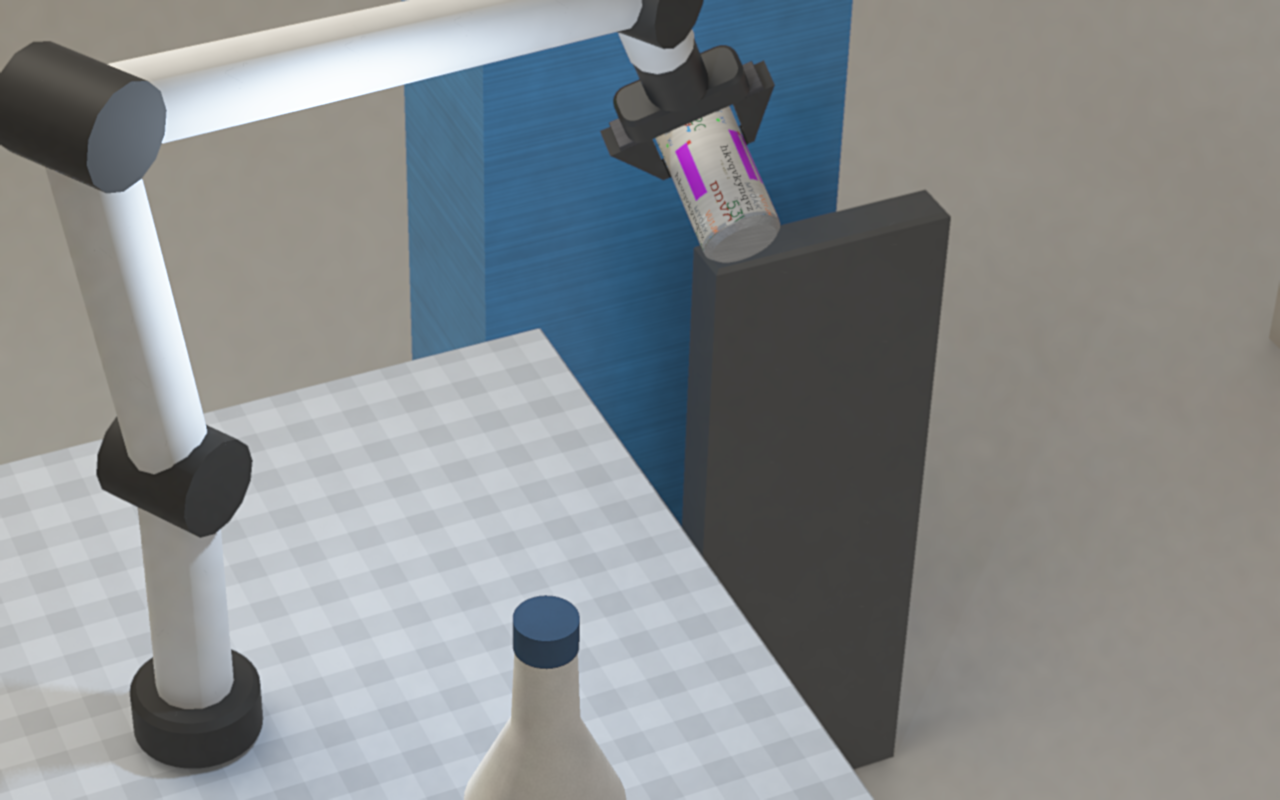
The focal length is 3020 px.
Prompt: Tell me the distance from the viewpoint to the surface at x=533, y=586.
A) 9.7 feet
B) 5.9 feet
Response: B

Prompt: Is the can at x=720, y=187 more distant from the camera than 4.4 feet?
A) No
B) Yes
Response: B

Prompt: Next, the distance between the surface at x=34, y=75 and the can at x=720, y=187.
A) 3.1 feet
B) 2.1 feet
C) 4.4 feet
Response: B

Prompt: Guess how far the surface at x=812, y=398 is from the lens.
A) 8.8 feet
B) 4.2 feet
C) 2.0 feet
D) 18.3 feet
Response: A

Prompt: Camera-to-surface at x=889, y=155 range?
A) 12.8 feet
B) 7.0 feet
Response: A

Prompt: From this vantage point, how far off is the surface at x=860, y=715?
A) 22.6 feet
B) 6.4 feet
C) 14.8 feet
D) 9.7 feet
Response: D

Prompt: If you stretched a string from the surface at x=889, y=155 straight to the surface at x=167, y=622, how long would it be?
A) 7.8 feet
B) 4.5 feet
Response: A

Prompt: I need the actual distance from the surface at x=860, y=715 to the surface at x=533, y=586, not the on-screen one.
A) 2.1 feet
B) 4.0 feet
Response: B

